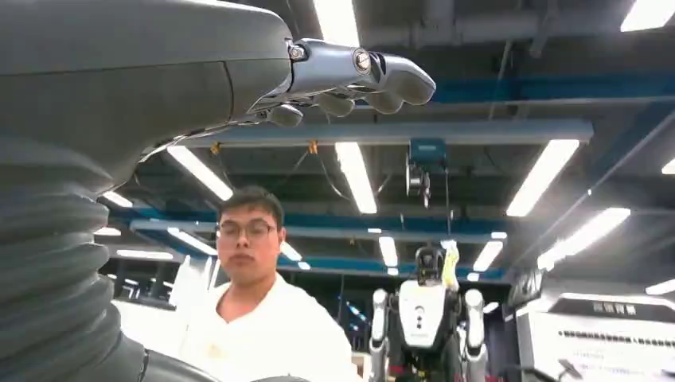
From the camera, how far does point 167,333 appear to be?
0.58 metres

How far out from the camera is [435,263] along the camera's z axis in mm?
2203

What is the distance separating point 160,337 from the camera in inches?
22.32
